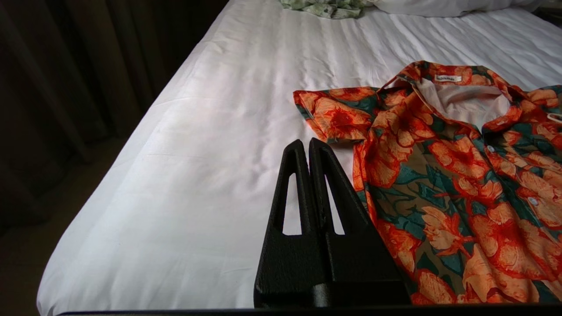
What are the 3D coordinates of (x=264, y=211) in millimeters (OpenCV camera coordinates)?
(-20, 57, 330)

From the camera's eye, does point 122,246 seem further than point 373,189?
No

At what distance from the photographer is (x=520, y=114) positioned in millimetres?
510

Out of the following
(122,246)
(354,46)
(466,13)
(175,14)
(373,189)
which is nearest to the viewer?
(122,246)

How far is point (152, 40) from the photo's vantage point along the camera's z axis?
1.58m

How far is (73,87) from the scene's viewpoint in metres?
1.12

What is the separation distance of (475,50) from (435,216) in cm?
67.1

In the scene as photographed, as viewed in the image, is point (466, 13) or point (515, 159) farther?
point (466, 13)

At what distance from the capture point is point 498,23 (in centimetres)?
94.4

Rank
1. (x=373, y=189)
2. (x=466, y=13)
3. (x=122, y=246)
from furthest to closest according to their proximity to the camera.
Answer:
(x=466, y=13) > (x=373, y=189) > (x=122, y=246)

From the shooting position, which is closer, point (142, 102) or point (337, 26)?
point (337, 26)

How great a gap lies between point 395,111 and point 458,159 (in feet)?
0.42

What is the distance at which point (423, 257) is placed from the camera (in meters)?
0.32

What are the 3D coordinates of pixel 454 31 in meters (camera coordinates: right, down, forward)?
(0.568, -0.429, 0.928)

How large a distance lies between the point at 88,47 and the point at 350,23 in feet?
3.29

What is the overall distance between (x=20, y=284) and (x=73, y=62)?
775 mm

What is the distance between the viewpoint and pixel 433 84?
560 millimetres

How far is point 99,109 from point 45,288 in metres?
1.28

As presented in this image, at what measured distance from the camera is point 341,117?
49.3 centimetres

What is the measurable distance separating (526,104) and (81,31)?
1.37 m

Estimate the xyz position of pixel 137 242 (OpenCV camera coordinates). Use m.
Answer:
(-0.139, 0.078, 0.272)

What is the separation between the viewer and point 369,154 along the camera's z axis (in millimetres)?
415

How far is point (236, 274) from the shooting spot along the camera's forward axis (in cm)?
26.7
